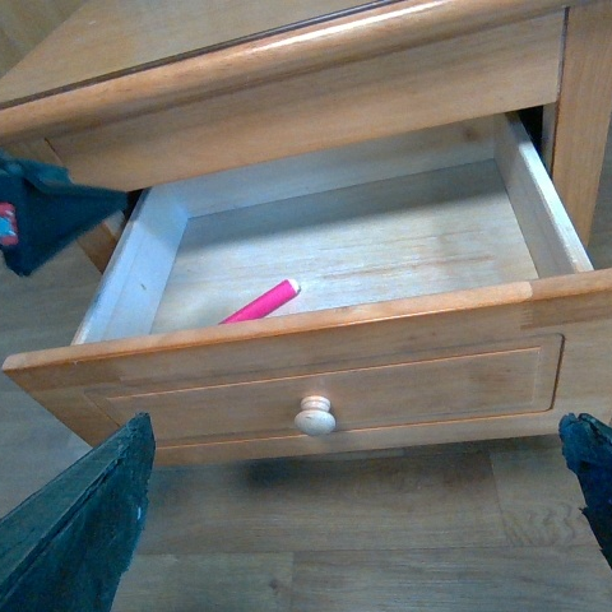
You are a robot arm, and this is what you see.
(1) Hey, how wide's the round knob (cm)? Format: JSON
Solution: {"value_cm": 2.1}
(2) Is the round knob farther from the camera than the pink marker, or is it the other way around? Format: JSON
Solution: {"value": "pink marker"}
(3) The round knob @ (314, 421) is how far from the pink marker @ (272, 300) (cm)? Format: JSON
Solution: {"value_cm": 15.1}
